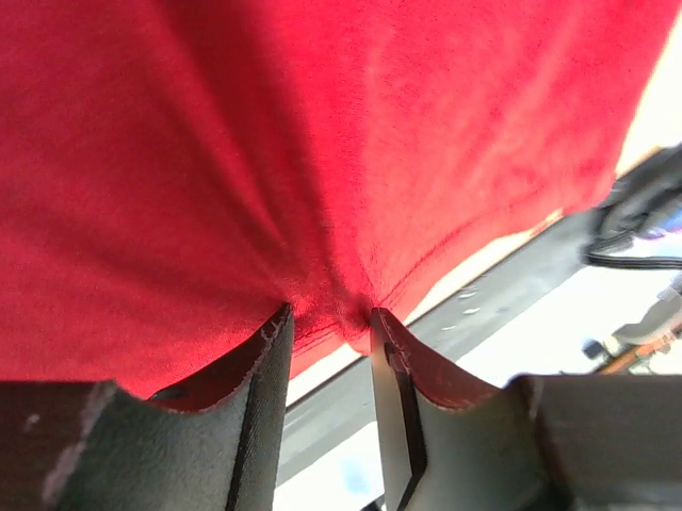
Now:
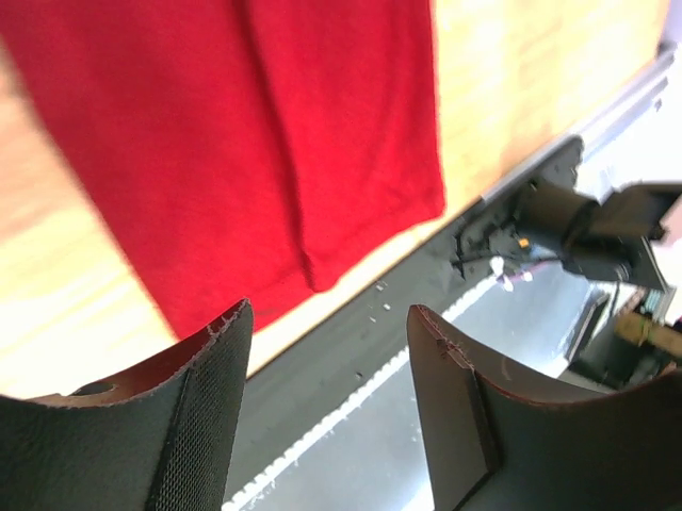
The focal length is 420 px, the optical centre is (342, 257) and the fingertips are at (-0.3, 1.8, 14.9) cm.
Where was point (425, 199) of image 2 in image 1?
[579, 178]
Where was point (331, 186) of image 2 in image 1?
[404, 184]
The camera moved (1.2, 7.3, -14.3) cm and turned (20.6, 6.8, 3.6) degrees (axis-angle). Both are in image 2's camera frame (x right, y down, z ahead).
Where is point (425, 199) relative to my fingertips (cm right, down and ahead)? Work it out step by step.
Same point in image 1: (579, 178)
Lens distortion: small
With the camera's turn undone = (579, 178) rotated by (-20.6, -6.8, -3.6) degrees = (515, 318)
Parallax in y = 318 - 199 = 119 px
Pixels from centre = 318 - 257 = 61 px
Depth = (focal length · move down - pixels from centre · move ahead) / parallax = (420 · 7.3 - 61 · (-14.3)) / 119 = (3066 - (-872.3)) / 119 = 3938.3 / 119 = 33.1 cm
Right of the camera = (x - centre x) · depth / focal length = (425 - 342) · 33.1 / 420 = 6.5 cm
Down from the camera = (y - centre y) · depth / focal length = (199 - 257) · 33.1 / 420 = -4.6 cm
From the fingertips = (right, down, depth) - fingertips = (6.5, -4.6, 33.1) - (-0.3, 1.8, 14.9) = (6.8, -6.4, 18.2) cm
Between the fingers? no
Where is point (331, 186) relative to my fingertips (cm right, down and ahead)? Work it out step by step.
Same point in image 1: (404, 184)
Lens distortion: small
With the camera's turn undone = (404, 184) rotated by (-20.6, -6.8, -3.6) degrees = (353, 335)
Parallax in y = 335 - 186 = 149 px
Pixels from centre = 335 - 257 = 78 px
Depth = (focal length · move down - pixels from centre · move ahead) / parallax = (420 · 7.3 - 78 · (-14.3)) / 149 = (3066 - (-1115.4)) / 149 = 4181.4 / 149 = 28.1 cm
Right of the camera = (x - centre x) · depth / focal length = (331 - 342) · 28.1 / 420 = -0.7 cm
Down from the camera = (y - centre y) · depth / focal length = (186 - 257) · 28.1 / 420 = -4.8 cm
From the fingertips = (right, down, depth) - fingertips = (-0.7, -4.8, 28.1) - (-0.3, 1.8, 14.9) = (-0.4, -6.6, 13.2) cm
Between the fingers? no
